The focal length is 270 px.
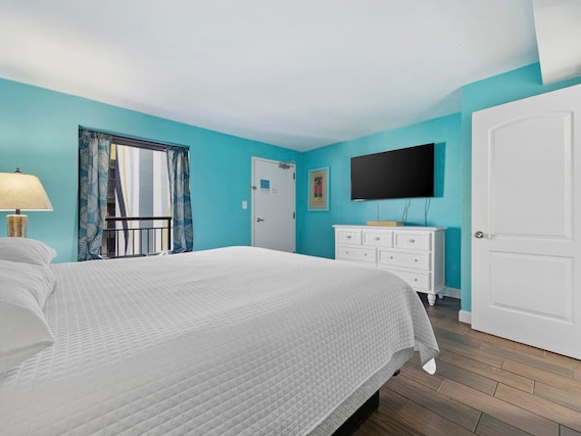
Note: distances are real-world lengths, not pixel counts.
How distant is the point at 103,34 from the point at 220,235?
259 centimetres

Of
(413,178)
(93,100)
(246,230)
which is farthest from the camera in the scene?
(246,230)

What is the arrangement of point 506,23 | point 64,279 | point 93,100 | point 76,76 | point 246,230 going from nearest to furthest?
1. point 64,279
2. point 506,23
3. point 76,76
4. point 93,100
5. point 246,230

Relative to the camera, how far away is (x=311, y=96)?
277 cm

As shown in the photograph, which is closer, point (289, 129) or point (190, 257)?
point (190, 257)

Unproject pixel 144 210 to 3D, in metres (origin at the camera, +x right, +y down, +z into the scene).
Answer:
(-2.43, -0.12, 4.45)

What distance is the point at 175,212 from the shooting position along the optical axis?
3.49m

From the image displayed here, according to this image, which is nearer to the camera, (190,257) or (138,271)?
(138,271)

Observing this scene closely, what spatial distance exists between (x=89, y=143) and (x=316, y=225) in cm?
347

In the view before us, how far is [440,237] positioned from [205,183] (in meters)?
3.12

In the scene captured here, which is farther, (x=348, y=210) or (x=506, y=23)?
(x=348, y=210)

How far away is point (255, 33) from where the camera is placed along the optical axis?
5.94ft

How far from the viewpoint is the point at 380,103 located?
2.95m

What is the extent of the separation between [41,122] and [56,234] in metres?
1.09

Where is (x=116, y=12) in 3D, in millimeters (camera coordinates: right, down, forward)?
(-1056, -1249, 1625)

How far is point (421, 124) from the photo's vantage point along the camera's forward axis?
3.56 m

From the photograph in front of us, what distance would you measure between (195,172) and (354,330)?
3.19 m

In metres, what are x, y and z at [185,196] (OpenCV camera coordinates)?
(-1.40, -0.29, 3.56)

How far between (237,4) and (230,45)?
0.38m

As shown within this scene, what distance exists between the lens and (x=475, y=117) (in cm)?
234

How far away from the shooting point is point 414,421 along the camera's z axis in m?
1.32

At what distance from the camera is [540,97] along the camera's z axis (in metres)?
2.01

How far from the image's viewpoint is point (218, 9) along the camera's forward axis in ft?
5.28
